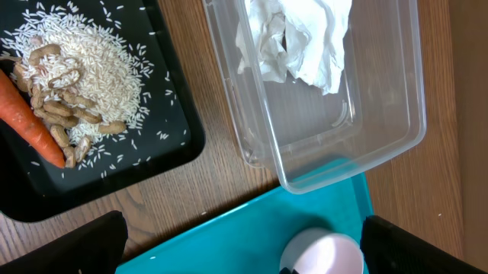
Pointing the TCP at the white cup means moving it in the image down.
The black tray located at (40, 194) sits 10.2 inches from the gripper's fingertips.
The white cup lies ahead of the gripper tips, along the gripper axis, by 6.2 inches.
